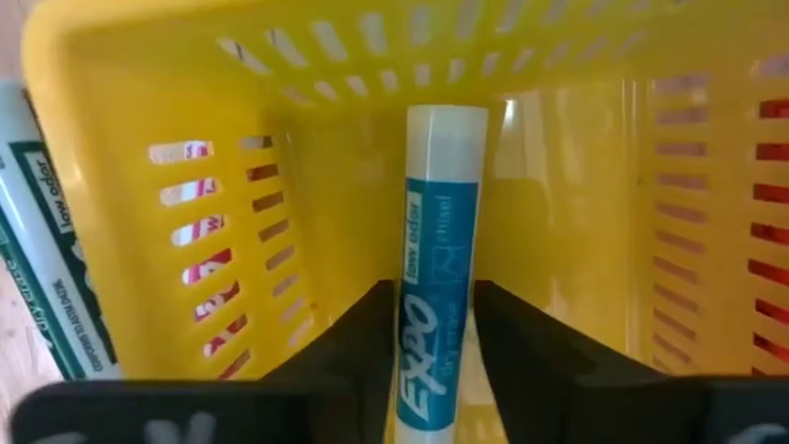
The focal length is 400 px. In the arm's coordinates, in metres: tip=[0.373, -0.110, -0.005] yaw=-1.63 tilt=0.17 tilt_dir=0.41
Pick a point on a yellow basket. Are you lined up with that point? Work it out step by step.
Yellow basket: pixel (308, 136)
Going straight down, the gripper lands at: (434, 292)
Offset right in the picture ≈ -0.033 m
Offset up in the picture ≈ 0.042 m
Picture right, in the arm's axes = (cos(yaw), sin(yaw)) = (cos(-1.63), sin(-1.63)) = (-0.059, -0.998)
Picture up, in the arm's axes = (-sin(yaw), cos(yaw)) = (0.998, -0.059)
Move = offset right × picture right + offset up × picture up = -0.033 × (-0.059, -0.998) + 0.042 × (0.998, -0.059) = (0.044, 0.030) m
Goal = tip + move = (0.373, -0.110) + (0.044, 0.030) = (0.417, -0.080) m
Distance to move = √(0.044² + 0.030²) = 0.053 m
Lined up (within 0.02 m)? 0.053 ≥ 0.02, so no
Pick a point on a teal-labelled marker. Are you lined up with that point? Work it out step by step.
Teal-labelled marker: pixel (434, 296)
Going straight down, the gripper lands at: (434, 292)
Offset right in the picture ≈ 0.000 m
Offset up in the picture ≈ 0.008 m
Picture right, in the arm's axes = (cos(yaw), sin(yaw)) = (cos(-1.63), sin(-1.63)) = (-0.059, -0.998)
Picture up, in the arm's axes = (-sin(yaw), cos(yaw)) = (0.998, -0.059)
Move = offset right × picture right + offset up × picture up = 0.000 × (-0.059, -0.998) + 0.008 × (0.998, -0.059) = (0.008, 0.000) m
Goal = tip + move = (0.373, -0.110) + (0.008, 0.000) = (0.381, -0.110) m
Distance to move = √(0.008² + 0.000²) = 0.008 m
Lined up (within 0.02 m)? 0.008 < 0.02, so yes
